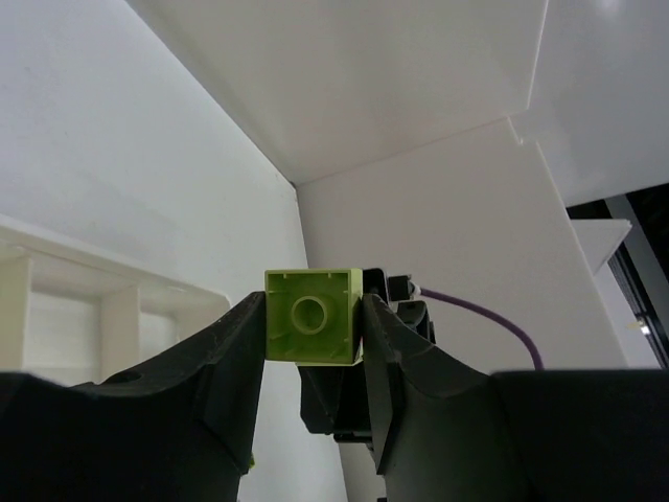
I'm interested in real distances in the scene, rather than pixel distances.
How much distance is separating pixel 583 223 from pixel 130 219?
136.2 centimetres

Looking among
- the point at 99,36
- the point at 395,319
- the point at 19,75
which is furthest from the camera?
the point at 99,36

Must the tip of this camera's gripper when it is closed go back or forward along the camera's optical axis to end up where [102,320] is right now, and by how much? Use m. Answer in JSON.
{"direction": "forward", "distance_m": 0.168}

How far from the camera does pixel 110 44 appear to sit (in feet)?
1.416

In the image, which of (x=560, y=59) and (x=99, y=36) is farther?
(x=560, y=59)

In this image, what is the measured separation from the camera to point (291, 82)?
0.688 meters

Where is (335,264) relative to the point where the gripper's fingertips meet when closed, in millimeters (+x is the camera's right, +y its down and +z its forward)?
(2, 0, 779)

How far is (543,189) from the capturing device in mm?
827

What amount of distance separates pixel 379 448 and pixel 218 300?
1.088 ft

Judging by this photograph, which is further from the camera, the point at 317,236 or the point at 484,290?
the point at 317,236

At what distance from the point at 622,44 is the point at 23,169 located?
100.5cm

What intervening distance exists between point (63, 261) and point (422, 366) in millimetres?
260

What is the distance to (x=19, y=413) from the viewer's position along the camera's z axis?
0.034 metres

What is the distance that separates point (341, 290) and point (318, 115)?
27.51 inches

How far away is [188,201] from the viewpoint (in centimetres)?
49.7

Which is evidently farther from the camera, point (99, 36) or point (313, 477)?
point (313, 477)

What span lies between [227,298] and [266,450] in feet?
0.754

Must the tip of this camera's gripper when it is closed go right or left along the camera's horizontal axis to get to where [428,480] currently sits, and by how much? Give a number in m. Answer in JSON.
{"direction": "right", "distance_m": 0.020}

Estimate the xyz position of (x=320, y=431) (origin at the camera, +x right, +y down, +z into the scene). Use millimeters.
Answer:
(-11, 113, 264)

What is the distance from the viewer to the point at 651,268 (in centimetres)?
307.2

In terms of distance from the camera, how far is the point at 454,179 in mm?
892

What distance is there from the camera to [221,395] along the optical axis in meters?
0.082

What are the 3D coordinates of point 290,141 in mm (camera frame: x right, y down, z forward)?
(-96, -236, 839)

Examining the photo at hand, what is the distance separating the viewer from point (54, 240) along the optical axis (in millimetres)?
235

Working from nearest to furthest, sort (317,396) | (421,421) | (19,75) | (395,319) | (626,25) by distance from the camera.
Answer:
(421,421)
(395,319)
(317,396)
(19,75)
(626,25)

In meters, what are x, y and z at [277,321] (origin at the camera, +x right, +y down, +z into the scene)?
(-0.020, 0.022, 0.141)

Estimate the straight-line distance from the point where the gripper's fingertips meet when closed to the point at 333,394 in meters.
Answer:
0.135
